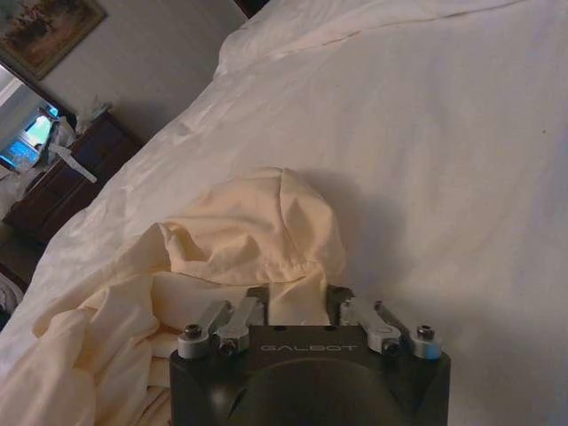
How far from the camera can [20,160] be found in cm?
293.7

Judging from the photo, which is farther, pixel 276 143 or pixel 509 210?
pixel 276 143

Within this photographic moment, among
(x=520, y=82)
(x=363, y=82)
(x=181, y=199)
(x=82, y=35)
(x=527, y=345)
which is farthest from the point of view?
(x=82, y=35)

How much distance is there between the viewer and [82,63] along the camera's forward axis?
116.54 inches

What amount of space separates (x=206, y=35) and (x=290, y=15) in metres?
2.89

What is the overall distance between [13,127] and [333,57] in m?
3.33

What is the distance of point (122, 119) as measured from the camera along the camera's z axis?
3.19 m

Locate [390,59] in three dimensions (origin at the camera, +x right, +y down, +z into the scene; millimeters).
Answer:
(120, -171, 378)

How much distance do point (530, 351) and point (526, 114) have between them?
153mm

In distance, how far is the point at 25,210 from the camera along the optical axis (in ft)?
8.77

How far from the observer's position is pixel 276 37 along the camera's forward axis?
815 millimetres

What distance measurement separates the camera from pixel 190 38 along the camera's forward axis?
3.23m

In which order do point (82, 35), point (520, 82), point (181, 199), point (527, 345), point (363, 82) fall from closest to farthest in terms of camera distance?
1. point (527, 345)
2. point (520, 82)
3. point (363, 82)
4. point (181, 199)
5. point (82, 35)

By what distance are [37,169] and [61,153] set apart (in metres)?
0.26

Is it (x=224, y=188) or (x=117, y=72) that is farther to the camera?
(x=117, y=72)

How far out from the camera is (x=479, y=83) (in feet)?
0.88

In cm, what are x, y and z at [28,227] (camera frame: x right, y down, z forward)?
(-199.5, 9.5, 271.6)

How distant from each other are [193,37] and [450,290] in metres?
3.62

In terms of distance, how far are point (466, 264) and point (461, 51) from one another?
0.706 ft

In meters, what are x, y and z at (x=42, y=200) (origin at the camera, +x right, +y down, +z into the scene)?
(-1.877, -0.122, 2.700)

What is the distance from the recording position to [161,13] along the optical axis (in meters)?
3.08

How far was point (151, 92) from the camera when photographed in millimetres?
3229

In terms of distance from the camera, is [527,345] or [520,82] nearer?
[527,345]
